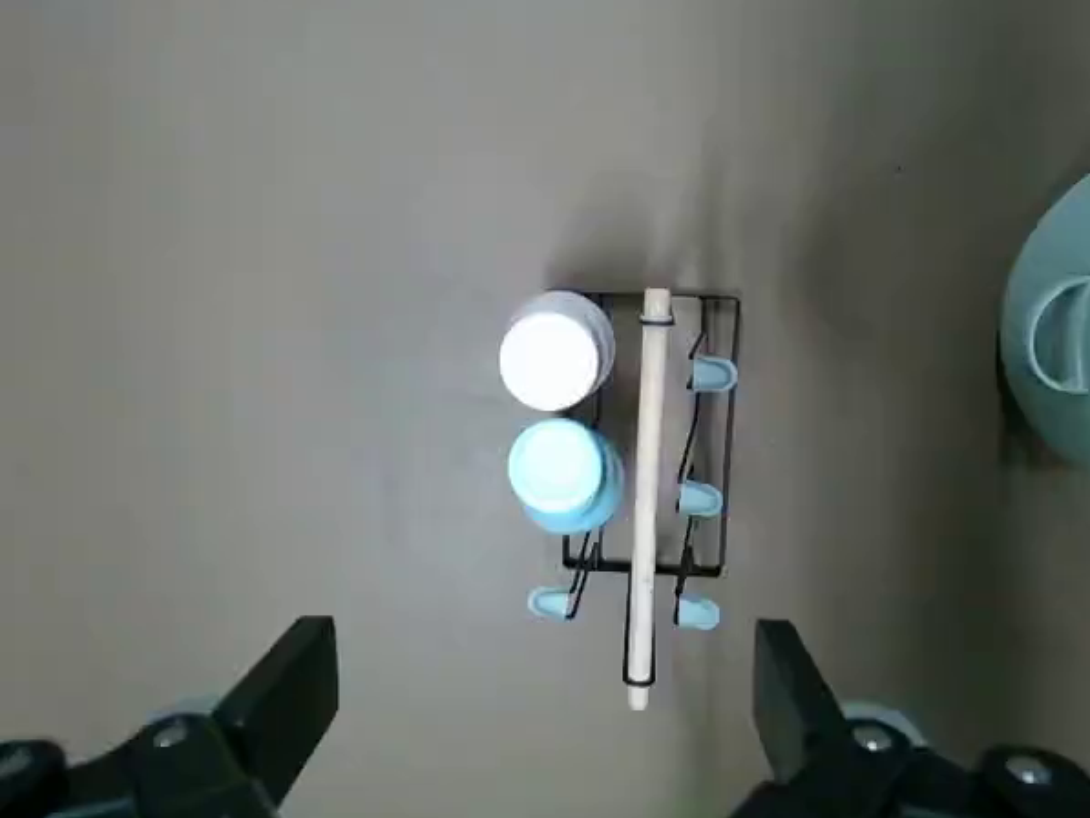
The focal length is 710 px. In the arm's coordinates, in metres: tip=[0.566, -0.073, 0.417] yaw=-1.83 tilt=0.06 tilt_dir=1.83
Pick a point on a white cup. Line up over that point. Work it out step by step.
White cup: at (557, 351)
Spot straight below the gripper: (611, 381)
Gap right in the image ~ -0.026 m
Gap up in the image ~ 0.039 m
Image right, in the arm's axes = (cos(yaw), sin(yaw)) = (cos(-1.83), sin(-1.83)) = (-0.256, -0.967)
Image up, in the arm's axes = (-sin(yaw), cos(yaw)) = (0.967, -0.256)
Move = gap right * image right + gap up * image up = -0.026 * (-0.256, -0.967) + 0.039 * (0.967, -0.256) = (0.044, 0.015) m
Goal = tip + move = (0.566, -0.073) + (0.044, 0.015) = (0.610, -0.058) m
Length of the move = sqrt(0.044**2 + 0.015**2) = 0.046 m
Lined up before moving (within 0.02 m)? 0.046 >= 0.02, so no
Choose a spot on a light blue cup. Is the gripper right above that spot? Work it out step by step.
Light blue cup: at (566, 471)
Spot straight below the gripper: (611, 381)
Gap right in the image ~ -0.022 m
Gap up in the image ~ -0.034 m
Image right, in the arm's axes = (cos(yaw), sin(yaw)) = (cos(-1.83), sin(-1.83)) = (-0.256, -0.967)
Image up, in the arm's axes = (-sin(yaw), cos(yaw)) = (0.967, -0.256)
Move = gap right * image right + gap up * image up = -0.022 * (-0.256, -0.967) + (-0.034) * (0.967, -0.256) = (-0.027, 0.030) m
Goal = tip + move = (0.566, -0.073) + (-0.027, 0.030) = (0.539, -0.043) m
Length of the move = sqrt((-0.027)**2 + 0.030**2) = 0.040 m
Lined up (within 0.02 m)? 0.040 >= 0.02, so no
